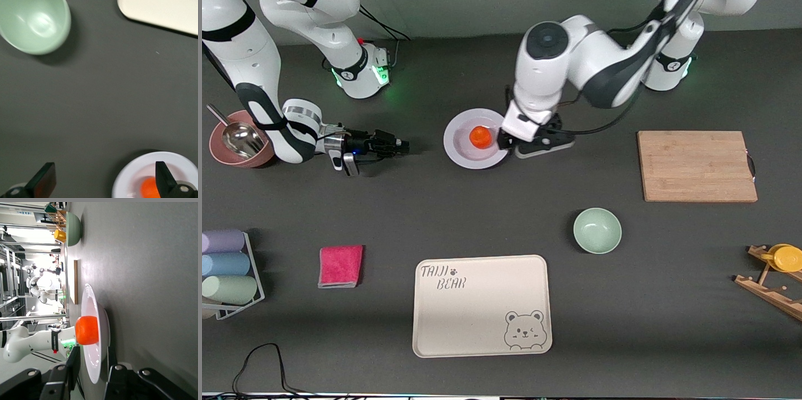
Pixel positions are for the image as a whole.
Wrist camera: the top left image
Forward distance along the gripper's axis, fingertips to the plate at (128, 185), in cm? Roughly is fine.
24 centimeters
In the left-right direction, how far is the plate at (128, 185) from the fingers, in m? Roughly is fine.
right: 0.04 meters
